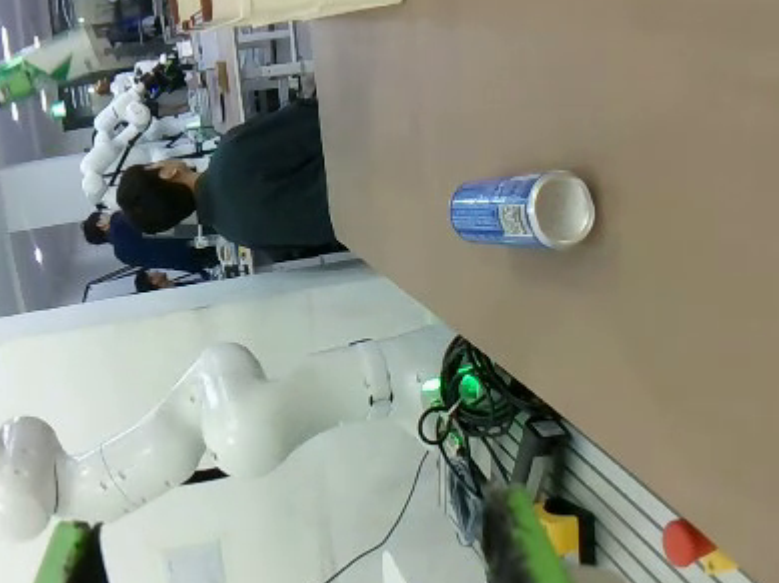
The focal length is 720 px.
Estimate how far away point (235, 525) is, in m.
2.18
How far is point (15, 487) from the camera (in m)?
0.86
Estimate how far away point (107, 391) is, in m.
1.88
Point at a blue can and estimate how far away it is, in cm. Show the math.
Position in the image: (525, 209)
Opposite edges: (522, 175), (522, 247)
Size in pixels = 247 − 175 = 72 px
Actual size ≈ 4.9 cm
Depth = focal length × actual size ÷ size in pixels = 720 × 4.9 ÷ 72 = 49.0 cm
